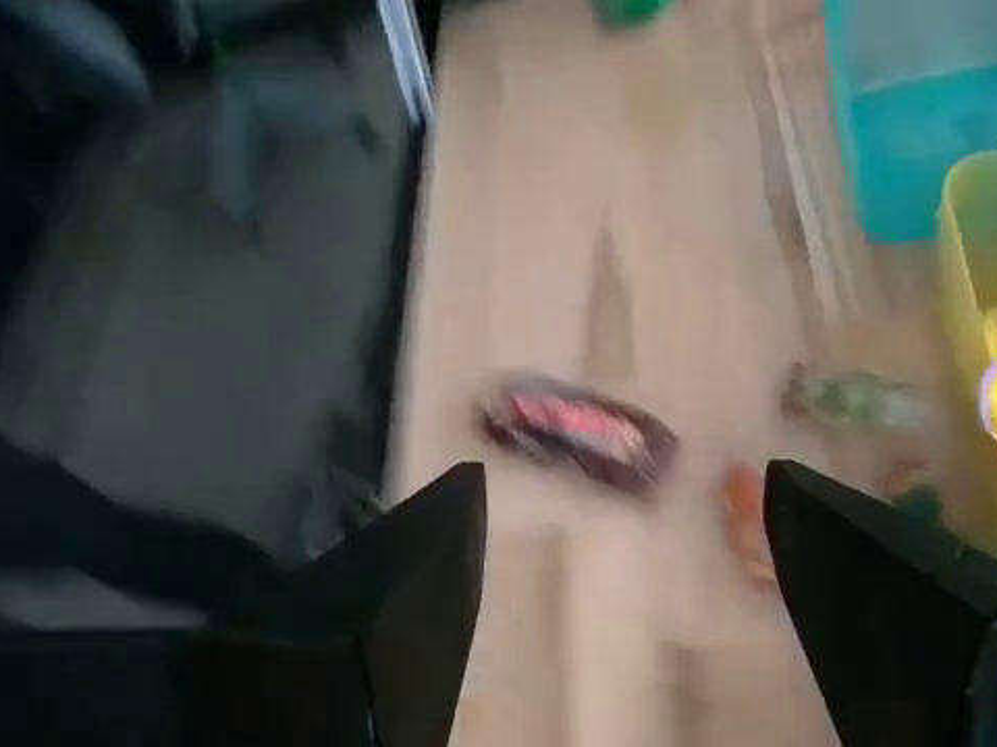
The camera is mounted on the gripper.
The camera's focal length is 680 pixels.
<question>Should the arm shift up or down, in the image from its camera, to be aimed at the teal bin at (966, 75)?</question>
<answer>Up</answer>
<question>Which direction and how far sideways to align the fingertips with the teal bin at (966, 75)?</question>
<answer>20.7 cm right</answer>
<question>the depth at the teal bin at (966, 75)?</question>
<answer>36.9 cm</answer>
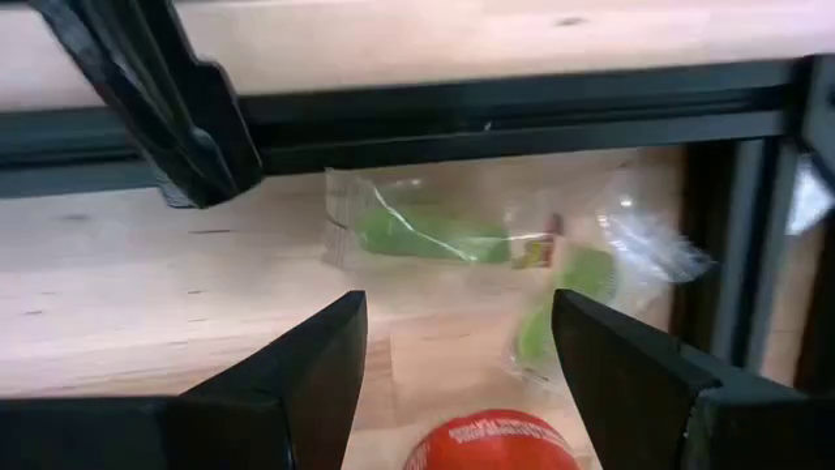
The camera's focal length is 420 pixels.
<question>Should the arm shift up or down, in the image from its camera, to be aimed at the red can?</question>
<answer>Down</answer>
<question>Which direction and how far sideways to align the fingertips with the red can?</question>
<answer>1.2 cm right</answer>
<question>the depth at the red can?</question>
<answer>13.2 cm</answer>
